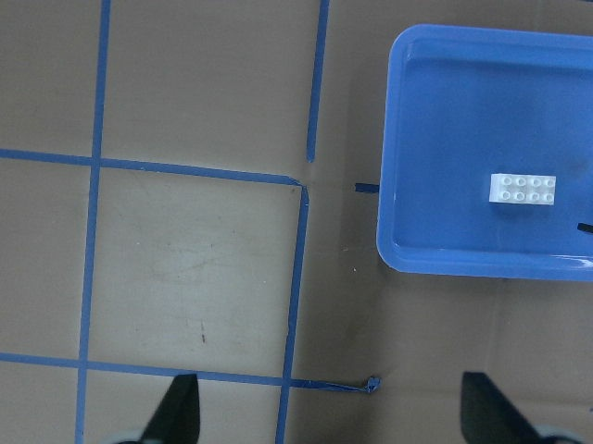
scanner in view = no
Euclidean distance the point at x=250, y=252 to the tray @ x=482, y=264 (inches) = 10.3
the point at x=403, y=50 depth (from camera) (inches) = 17.8
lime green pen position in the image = no lime green pen visible
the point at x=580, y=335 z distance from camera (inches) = 20.2
